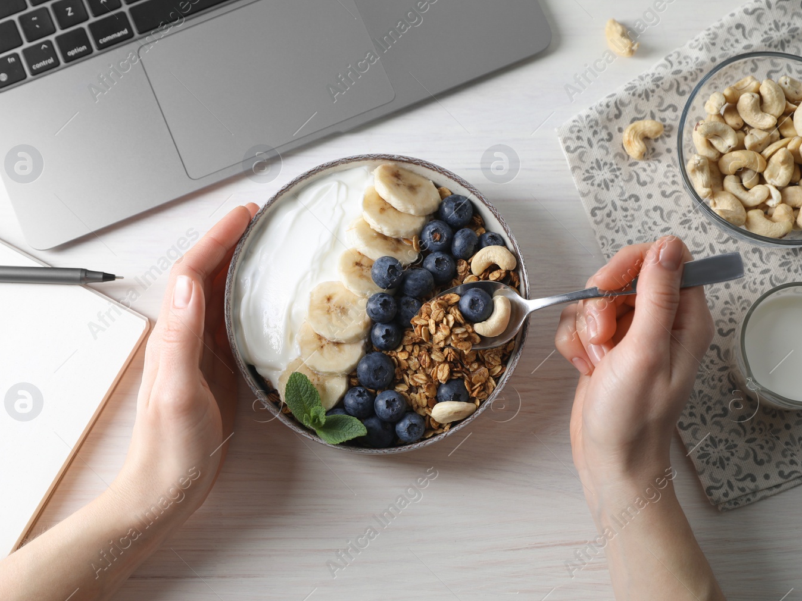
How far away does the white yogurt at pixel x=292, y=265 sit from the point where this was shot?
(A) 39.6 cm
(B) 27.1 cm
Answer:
A
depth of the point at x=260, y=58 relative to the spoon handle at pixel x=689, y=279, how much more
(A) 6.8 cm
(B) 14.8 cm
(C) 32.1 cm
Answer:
A
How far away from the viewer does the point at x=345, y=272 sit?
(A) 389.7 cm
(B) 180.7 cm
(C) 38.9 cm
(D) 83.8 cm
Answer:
C
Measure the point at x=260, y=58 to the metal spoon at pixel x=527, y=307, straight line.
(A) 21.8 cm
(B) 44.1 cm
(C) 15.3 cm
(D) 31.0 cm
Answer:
A
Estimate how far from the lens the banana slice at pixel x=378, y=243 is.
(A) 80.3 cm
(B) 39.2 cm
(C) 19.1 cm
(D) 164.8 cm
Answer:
B
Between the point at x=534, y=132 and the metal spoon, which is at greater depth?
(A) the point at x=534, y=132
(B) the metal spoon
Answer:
A
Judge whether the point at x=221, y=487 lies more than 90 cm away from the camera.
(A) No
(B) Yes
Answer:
A
